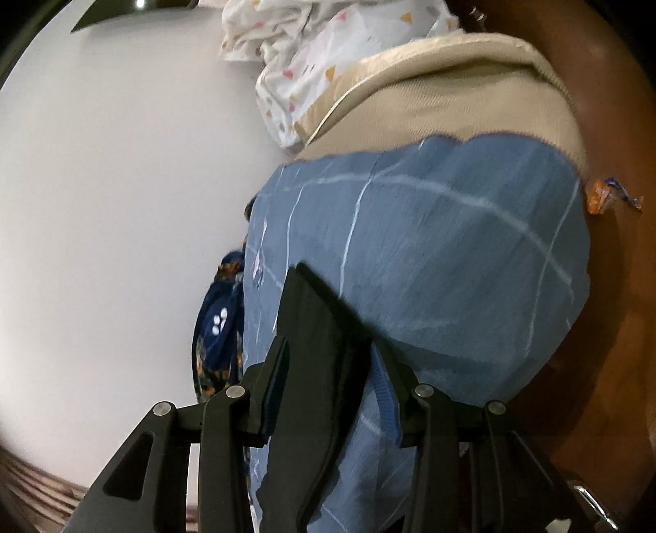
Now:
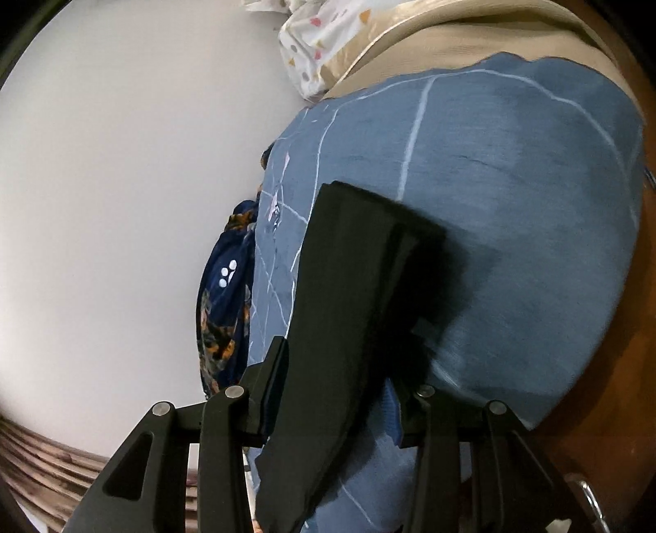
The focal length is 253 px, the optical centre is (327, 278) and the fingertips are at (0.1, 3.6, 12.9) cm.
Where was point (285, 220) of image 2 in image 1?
[266, 281]
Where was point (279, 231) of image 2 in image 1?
[262, 290]
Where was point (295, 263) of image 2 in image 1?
[275, 326]
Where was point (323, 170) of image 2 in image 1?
[292, 247]
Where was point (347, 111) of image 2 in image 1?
[309, 194]
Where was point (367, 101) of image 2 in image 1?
[323, 188]
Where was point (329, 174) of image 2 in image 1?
[296, 252]
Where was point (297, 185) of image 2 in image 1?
[274, 253]
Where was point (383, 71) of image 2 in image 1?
[342, 141]
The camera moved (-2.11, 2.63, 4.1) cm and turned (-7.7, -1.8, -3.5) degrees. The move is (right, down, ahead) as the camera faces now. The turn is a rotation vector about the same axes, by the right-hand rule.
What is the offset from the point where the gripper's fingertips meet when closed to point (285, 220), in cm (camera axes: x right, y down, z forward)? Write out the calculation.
Same point in image 1: (266, 281)
Lens distortion: too large to triangulate
Depth: about 31.8 cm
Right of the camera: about -5.4 cm
Down from the camera: about -7.6 cm
Offset = (right, down, depth) - fingertips = (-5.4, -7.6, 31.8) - (0.1, 3.6, 12.9) = (-5.5, -11.2, 18.9) cm
Is that point where the fingertips would close? no
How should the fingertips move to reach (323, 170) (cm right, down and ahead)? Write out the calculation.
Same point in image 1: (292, 247)
Lens distortion: too large to triangulate
Depth: about 20.2 cm
Right of the camera: about -0.4 cm
Down from the camera: about -9.3 cm
Offset = (right, down, depth) - fingertips = (-0.4, -9.3, 20.2) - (0.1, 3.6, 12.9) = (-0.5, -12.9, 7.3) cm
Is that point where the fingertips would close? no
